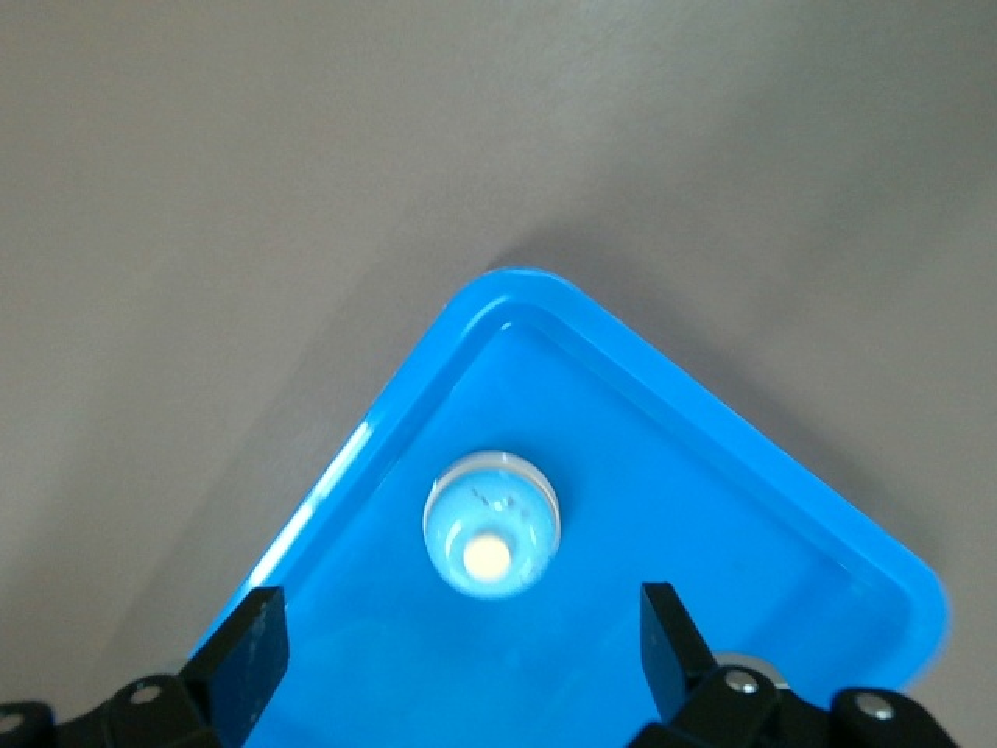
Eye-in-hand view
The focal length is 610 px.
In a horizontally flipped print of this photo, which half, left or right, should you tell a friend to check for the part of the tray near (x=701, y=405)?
left
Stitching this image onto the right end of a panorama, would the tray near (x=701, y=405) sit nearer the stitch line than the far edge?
no
